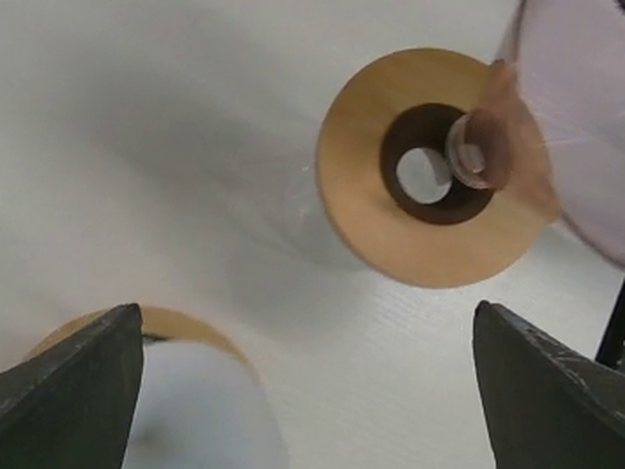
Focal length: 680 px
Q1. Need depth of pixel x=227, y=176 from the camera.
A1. Around 0.461 metres.

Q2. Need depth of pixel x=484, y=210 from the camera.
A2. Around 0.333 metres.

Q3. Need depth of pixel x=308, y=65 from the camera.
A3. Around 0.485 metres.

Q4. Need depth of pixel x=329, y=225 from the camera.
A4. Around 0.468 metres.

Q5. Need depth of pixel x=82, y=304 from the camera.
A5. Around 0.429 metres.

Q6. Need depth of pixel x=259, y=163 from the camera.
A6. Around 0.466 metres.

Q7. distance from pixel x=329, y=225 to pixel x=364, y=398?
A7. 0.118 metres

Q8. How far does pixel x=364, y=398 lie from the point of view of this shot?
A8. 0.454 metres or so.

